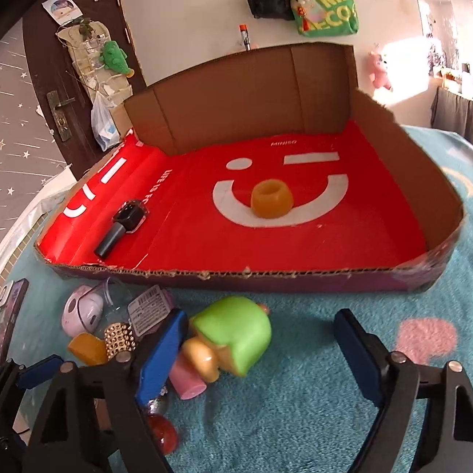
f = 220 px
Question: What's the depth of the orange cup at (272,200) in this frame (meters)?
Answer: 0.173 meters

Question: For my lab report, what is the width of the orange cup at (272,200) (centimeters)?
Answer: 3.5 centimeters

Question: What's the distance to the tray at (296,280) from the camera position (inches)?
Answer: 4.0 inches

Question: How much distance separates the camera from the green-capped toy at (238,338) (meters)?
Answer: 0.096 meters

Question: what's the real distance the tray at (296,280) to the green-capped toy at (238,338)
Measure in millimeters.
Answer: 38 millimeters

